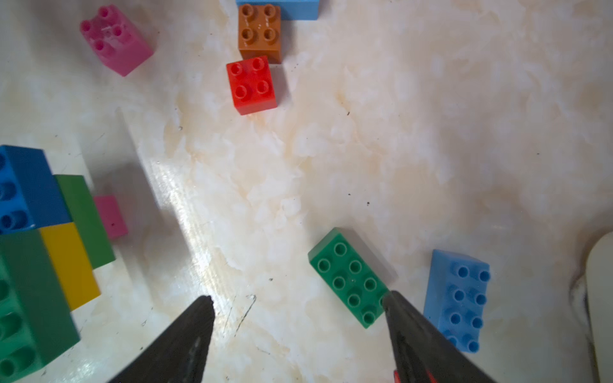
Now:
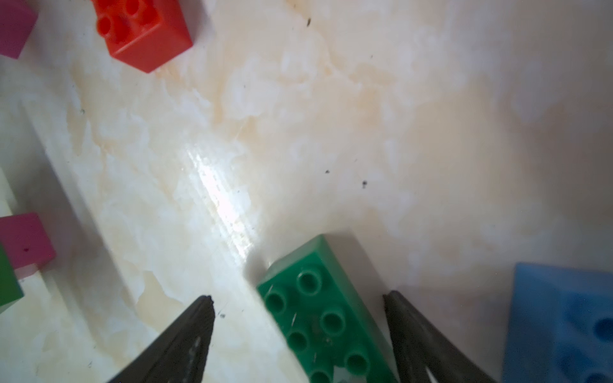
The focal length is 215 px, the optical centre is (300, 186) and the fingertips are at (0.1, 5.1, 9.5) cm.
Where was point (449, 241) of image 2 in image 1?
[406, 237]
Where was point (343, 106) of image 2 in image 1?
[361, 160]
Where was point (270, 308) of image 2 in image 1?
[319, 269]
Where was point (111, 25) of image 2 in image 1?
[244, 93]
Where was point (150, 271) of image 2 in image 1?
[218, 247]
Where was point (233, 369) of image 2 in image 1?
[273, 315]
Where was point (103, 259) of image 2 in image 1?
[176, 237]
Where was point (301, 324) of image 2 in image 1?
[336, 274]
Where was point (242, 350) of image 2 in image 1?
[281, 302]
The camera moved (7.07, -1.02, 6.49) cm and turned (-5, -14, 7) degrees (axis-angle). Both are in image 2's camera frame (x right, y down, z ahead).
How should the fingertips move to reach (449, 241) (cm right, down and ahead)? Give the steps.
In image 1: (406, 237)
Lens distortion: small
Without the rotation = (406, 237) rotated by (5, 14, -7) degrees = (485, 206)
Parallax in x = 485 - 449 = 36 px
Pixels from centre = 485 - 300 = 185 px
Depth = (focal length · move right - pixels from centre · move ahead) / parallax = (215 · 7.07 - 185 · 6.49) / 36 = (1520.05 - 1200.65) / 36 = 319.4 / 36 = 8.9 cm
Right of the camera ≈ 6.2 cm
Down from the camera ≈ 2.1 cm
Offset = (right, down, depth) - fingertips = (6.2, 2.1, 8.9) - (0.1, 5.1, 9.5) = (6.1, -3.0, -0.6) cm
Between the fingers? no
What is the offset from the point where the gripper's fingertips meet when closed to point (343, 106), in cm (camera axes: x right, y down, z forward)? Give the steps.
In image 1: (361, 160)
Lens distortion: small
Without the rotation = (361, 160) rotated by (5, 14, -7) degrees = (419, 125)
Parallax in x = 419 - 343 = 76 px
Pixels from centre = 419 - 300 = 119 px
Depth = (focal length · move right - pixels from centre · move ahead) / parallax = (215 · 7.07 - 119 · 6.49) / 76 = (1520.05 - 772.31) / 76 = 747.74 / 76 = 9.8 cm
Right of the camera ≈ 2.0 cm
Down from the camera ≈ -3.4 cm
Offset = (right, down, depth) - fingertips = (2.0, -3.4, 9.8) - (0.1, 5.1, 9.5) = (1.9, -8.5, 0.3) cm
Between the fingers? no
